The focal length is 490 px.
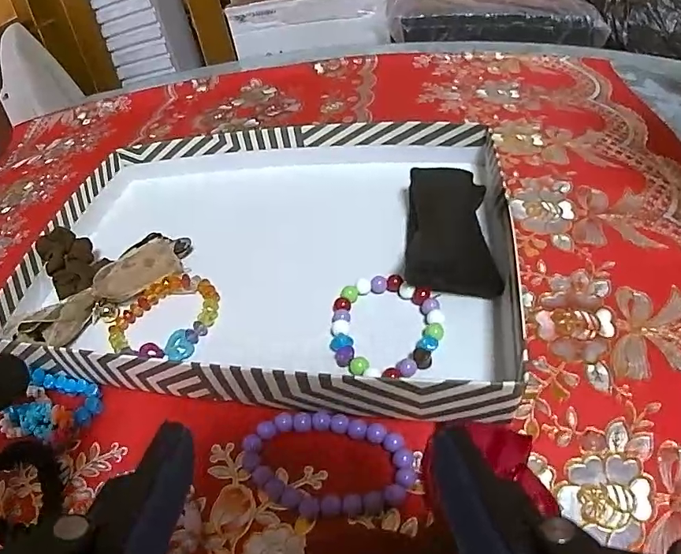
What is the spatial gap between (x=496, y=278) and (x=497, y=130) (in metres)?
0.212

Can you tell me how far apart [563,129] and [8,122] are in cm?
133.0

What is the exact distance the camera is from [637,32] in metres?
0.611

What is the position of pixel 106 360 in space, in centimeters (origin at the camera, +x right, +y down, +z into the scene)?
(-12.0, 4.2, 22.4)

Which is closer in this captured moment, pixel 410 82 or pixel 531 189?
pixel 531 189

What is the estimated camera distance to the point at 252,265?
1.015 ft

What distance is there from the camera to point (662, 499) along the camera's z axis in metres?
0.166

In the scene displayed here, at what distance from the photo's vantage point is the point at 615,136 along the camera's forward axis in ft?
1.249

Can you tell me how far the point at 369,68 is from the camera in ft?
1.795

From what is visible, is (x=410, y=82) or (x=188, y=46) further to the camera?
(x=188, y=46)

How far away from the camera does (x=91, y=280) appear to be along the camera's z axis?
309 mm

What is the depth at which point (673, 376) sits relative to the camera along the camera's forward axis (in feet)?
0.686

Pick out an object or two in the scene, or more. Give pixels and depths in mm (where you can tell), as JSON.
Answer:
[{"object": "purple bracelet", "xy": [332, 467]}, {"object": "black scrunchie", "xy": [16, 491], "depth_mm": 207}, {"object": "black pouch", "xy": [450, 234], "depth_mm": 257}, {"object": "striped tray", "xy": [316, 388], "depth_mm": 207}, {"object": "blue bracelet", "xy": [56, 400]}, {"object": "multicolour bead bracelet", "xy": [387, 325]}]

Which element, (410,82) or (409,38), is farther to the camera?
(409,38)

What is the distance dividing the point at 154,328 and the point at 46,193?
305 mm

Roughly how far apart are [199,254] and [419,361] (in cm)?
17.6

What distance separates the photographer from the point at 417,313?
0.860ft

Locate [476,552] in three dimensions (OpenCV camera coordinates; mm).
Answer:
(27, 53, 80)
